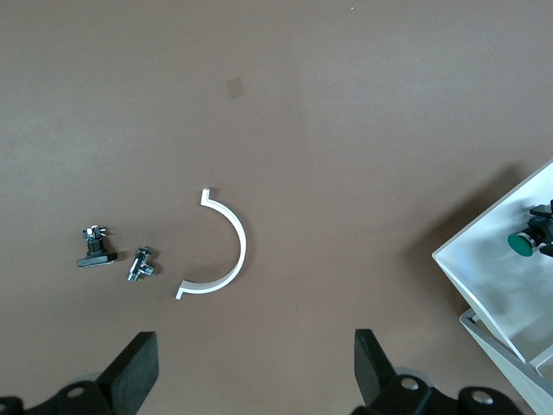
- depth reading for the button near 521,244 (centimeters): 49.6
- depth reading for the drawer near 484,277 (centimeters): 53.0
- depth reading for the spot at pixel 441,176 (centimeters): 56.6
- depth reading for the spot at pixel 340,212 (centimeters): 57.1
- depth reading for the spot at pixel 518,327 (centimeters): 52.5
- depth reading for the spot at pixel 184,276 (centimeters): 58.3
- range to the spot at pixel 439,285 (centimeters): 60.3
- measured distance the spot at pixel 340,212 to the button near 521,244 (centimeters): 27.4
